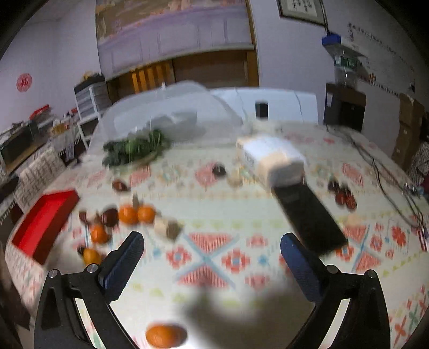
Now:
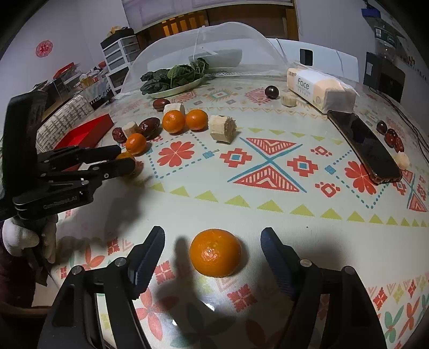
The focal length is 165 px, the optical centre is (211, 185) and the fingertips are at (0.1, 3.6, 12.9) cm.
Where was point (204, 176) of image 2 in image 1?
[153, 274]
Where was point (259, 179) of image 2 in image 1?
[196, 278]
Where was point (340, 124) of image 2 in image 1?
[282, 202]
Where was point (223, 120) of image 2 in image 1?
[165, 226]
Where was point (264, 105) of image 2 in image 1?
[210, 189]
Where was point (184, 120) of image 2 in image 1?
[136, 215]
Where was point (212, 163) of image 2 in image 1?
[159, 261]
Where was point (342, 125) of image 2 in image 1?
[284, 204]
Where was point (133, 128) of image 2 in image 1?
[95, 218]
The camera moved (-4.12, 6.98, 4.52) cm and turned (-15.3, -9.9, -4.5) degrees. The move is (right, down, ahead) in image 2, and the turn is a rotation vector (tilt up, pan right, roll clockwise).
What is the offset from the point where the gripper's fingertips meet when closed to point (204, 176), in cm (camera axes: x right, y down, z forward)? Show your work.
In image 1: (153, 274)
Lens distortion: too large to triangulate
Depth by eye ≈ 18.1 cm
Right of the camera = (x - centre x) × depth / focal length = (204 - 211) × 18.1 / 165 = -0.8 cm
Down from the camera = (y - centre y) × depth / focal length = (176 - 185) × 18.1 / 165 = -1.0 cm
From the fingertips = (right, down, depth) - fingertips = (-0.8, -1.0, 18.1) - (0.1, 3.6, 12.9) = (-0.9, -4.6, 5.2) cm
Between the fingers? no
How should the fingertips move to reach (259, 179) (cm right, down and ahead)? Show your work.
In image 1: (196, 278)
Lens distortion: too large to triangulate
Depth by eye ≈ 16.4 cm
Right of the camera ≈ 4.9 cm
Down from the camera ≈ -0.7 cm
From the fingertips = (right, down, depth) - fingertips = (4.9, -0.7, 16.4) - (0.1, 3.6, 12.9) = (4.8, -4.3, 3.5) cm
Between the fingers? no
